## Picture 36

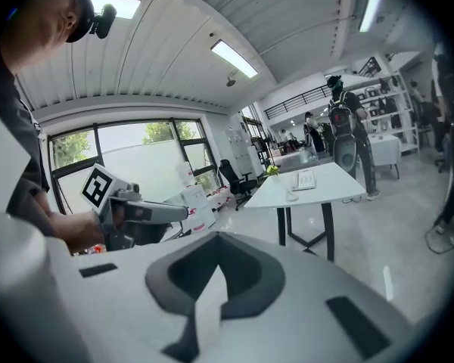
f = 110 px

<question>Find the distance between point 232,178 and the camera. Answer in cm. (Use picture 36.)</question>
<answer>261 centimeters</answer>
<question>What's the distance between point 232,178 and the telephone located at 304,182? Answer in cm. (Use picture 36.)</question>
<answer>196 centimeters</answer>
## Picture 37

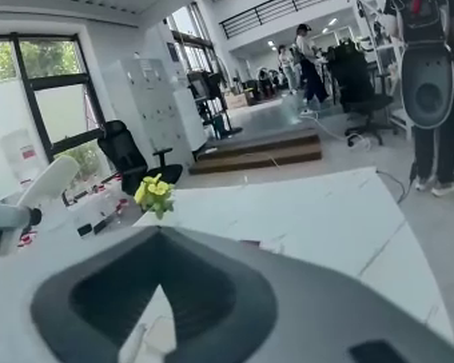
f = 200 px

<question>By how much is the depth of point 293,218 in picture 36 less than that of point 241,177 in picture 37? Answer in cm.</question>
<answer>108 centimeters</answer>
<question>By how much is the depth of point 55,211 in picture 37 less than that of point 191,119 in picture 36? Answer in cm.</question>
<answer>163 centimeters</answer>
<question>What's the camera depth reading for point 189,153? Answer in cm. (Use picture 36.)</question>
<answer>287 centimeters</answer>
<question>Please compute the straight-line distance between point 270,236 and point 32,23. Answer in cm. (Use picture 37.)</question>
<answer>292 centimeters</answer>
